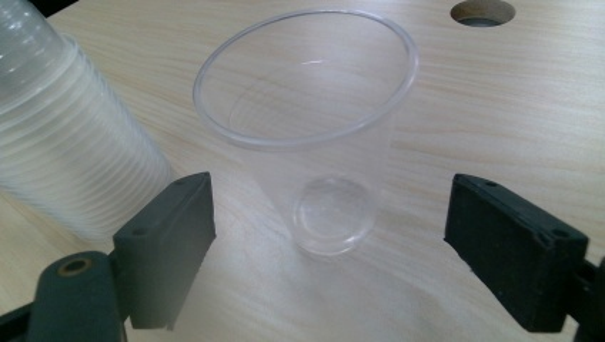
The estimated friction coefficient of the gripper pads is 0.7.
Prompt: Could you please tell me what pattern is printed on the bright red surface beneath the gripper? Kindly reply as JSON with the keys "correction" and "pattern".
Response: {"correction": "The surface is not bright red; it is a pale beige wood colour.", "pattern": "wood grain"}

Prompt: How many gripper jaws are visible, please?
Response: Two gripper jaws

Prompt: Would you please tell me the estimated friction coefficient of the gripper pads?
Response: It is 0.7

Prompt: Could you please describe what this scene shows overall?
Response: A clear plastic cup stands upright on a light wood-grain surface, between two dark gripper jaws. To the left is a stack of similar clear cups, and a round hole can be seen in the surface near the top right.

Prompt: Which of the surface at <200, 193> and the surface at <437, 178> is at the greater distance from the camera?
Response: surface at <437, 178>

